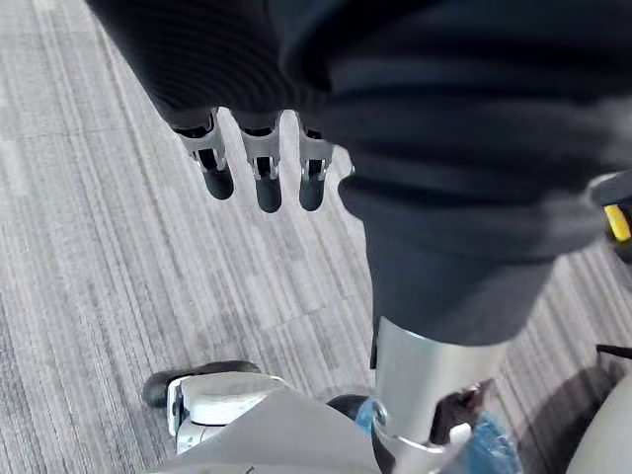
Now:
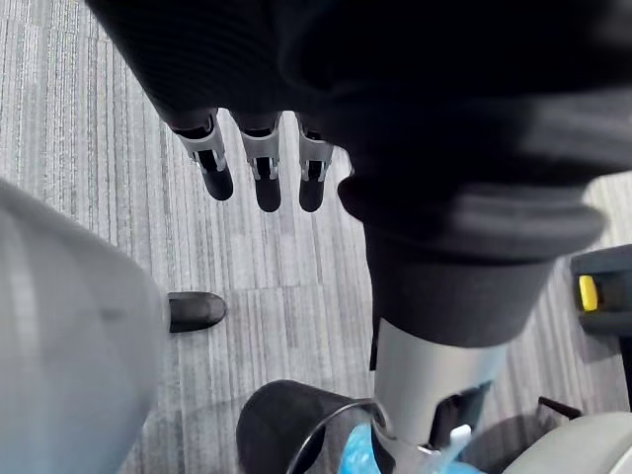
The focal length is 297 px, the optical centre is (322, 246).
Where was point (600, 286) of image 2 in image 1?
[627, 212]
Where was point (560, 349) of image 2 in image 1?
[605, 289]
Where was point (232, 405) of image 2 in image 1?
hidden
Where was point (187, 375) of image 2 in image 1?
hidden
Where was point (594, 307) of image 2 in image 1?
[628, 236]
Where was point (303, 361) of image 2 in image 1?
[348, 379]
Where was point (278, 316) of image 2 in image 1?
[312, 343]
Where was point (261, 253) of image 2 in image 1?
[278, 286]
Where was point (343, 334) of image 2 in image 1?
hidden
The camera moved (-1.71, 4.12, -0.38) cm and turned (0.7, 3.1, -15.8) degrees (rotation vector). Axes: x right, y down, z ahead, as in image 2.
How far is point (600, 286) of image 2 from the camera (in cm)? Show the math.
Same point in image 1: (627, 212)
Lens distortion: small
With the camera's turn undone = (627, 212) rotated by (-0.7, -3.1, 15.8) degrees = (593, 295)
Disparity in y = 295 - 286 = 9 px, too small to triangulate
Depth ≈ 108.7 cm
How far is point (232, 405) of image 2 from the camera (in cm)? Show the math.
Same point in image 1: hidden, so can't triangulate
Depth ≈ 50.1 cm
